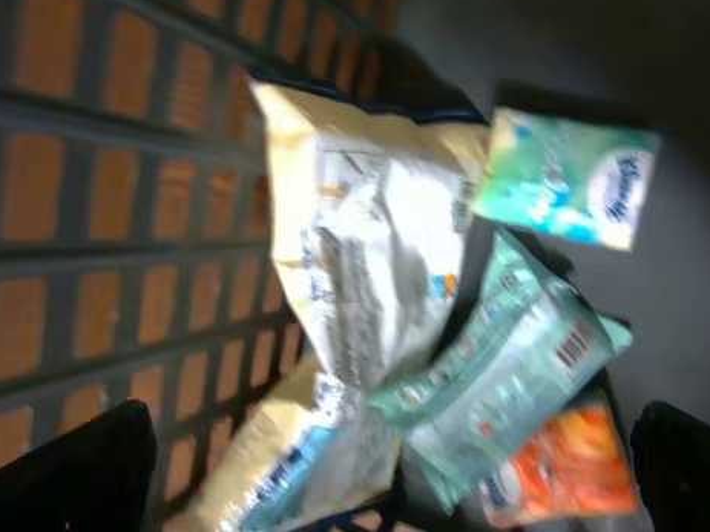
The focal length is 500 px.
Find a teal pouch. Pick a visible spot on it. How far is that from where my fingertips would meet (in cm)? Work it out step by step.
Where the fingertips would meet: at (383, 433), depth ~ 9.5 cm
Teal pouch: at (509, 362), depth ~ 23.2 cm
Forward = object depth - fingertip depth = 23.2 - 9.5 = 13.7 cm
Right of the fingertips ~ 5.8 cm
Down from the fingertips ~ 1.6 cm
Distance = sqrt(forward**2 + right**2 + down**2) = sqrt(13.7**2 + 5.8**2 + 1.6**2) = 15.0 cm
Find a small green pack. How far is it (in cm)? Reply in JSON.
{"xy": [568, 180], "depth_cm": 22.7}
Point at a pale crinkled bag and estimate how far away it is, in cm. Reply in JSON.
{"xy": [353, 243], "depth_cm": 18.3}
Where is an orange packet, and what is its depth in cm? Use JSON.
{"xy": [578, 456], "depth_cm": 23.0}
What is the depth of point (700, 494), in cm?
7.1
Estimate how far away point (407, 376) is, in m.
0.234
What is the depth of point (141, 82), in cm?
13.9
